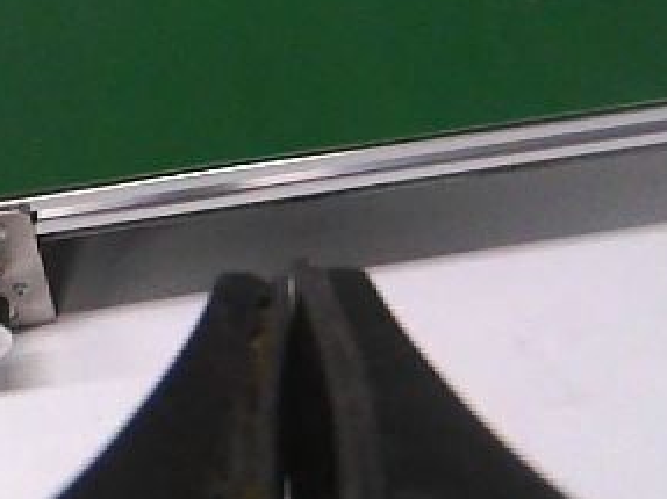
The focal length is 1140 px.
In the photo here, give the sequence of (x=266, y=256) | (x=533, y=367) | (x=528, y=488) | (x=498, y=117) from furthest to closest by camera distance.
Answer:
1. (x=266, y=256)
2. (x=533, y=367)
3. (x=498, y=117)
4. (x=528, y=488)

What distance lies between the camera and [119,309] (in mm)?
427

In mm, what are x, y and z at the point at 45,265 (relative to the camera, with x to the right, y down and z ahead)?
(-100, 6, 397)

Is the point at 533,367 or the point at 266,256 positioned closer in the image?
the point at 533,367

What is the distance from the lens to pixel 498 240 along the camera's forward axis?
44.4cm

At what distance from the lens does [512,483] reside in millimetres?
82

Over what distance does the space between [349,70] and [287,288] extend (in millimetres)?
280

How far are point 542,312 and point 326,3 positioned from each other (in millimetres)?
139

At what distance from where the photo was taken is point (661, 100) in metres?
0.392

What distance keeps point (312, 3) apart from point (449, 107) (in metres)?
0.072

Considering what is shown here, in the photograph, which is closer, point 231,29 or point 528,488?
point 528,488

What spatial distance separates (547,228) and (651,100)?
0.244 ft

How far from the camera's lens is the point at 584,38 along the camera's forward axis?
0.409 metres

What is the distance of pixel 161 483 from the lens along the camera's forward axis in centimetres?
8.0

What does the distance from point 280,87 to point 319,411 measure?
0.998ft

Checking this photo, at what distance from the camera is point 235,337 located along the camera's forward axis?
107 mm

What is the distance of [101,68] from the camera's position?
0.403 meters

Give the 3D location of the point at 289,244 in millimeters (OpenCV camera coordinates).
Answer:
(-17, -2, 444)

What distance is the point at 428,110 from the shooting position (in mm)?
390

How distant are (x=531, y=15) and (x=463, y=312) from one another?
112 mm

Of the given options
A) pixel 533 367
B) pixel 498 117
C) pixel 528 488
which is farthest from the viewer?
pixel 533 367

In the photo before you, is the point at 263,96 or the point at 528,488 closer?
the point at 528,488

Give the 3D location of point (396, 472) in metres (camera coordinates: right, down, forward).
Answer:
(0.004, 0.015, 0.082)
